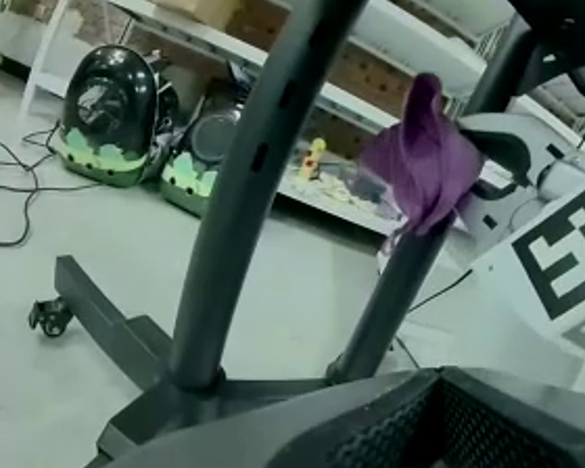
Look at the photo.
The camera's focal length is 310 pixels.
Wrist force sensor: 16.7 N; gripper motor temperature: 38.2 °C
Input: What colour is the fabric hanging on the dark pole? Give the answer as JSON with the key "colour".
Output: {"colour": "purple"}
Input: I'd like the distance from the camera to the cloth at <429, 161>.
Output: Approximately 193 millimetres
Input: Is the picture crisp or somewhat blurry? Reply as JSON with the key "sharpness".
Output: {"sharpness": "somewhat blurry"}
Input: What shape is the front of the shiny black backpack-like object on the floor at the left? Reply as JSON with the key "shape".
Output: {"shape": "rounded dome"}
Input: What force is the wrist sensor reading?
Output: 16.7 N
